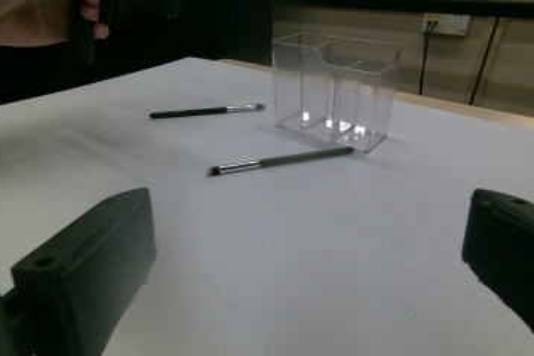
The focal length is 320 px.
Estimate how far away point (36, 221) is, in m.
0.26
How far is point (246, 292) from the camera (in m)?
0.20
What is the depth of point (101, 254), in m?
0.07
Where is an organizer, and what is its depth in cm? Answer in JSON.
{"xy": [335, 71], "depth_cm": 31.6}
